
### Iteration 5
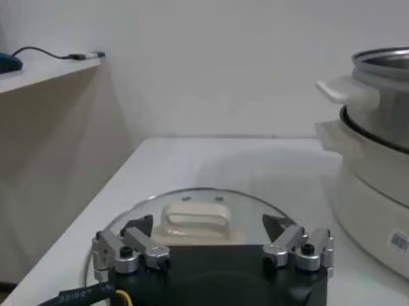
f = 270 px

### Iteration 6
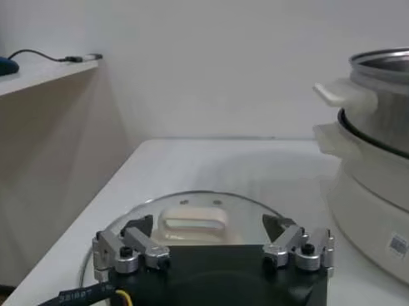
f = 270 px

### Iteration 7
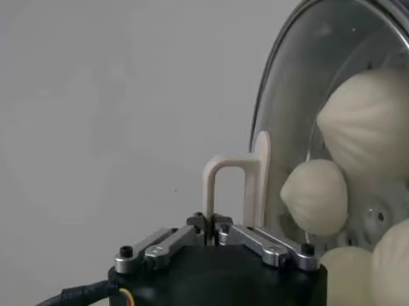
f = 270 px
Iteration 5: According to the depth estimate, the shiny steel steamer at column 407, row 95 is 24.7 cm from the camera.
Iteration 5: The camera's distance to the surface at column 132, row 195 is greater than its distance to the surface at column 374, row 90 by 20.4 cm.
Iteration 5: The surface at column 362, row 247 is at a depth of 34.7 cm.
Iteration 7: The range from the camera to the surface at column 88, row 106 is 49.2 cm.
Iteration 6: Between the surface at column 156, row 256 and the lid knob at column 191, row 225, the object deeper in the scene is the lid knob at column 191, row 225.
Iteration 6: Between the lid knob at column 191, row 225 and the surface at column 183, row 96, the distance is 41.5 cm.
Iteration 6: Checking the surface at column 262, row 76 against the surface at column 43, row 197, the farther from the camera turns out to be the surface at column 43, row 197.
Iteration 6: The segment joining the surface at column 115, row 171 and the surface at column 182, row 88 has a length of 31.3 cm.
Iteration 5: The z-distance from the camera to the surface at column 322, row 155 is 58.2 cm.
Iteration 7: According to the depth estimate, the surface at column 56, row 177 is 50.9 cm from the camera.
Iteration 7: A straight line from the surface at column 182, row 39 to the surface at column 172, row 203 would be 30.4 cm long.
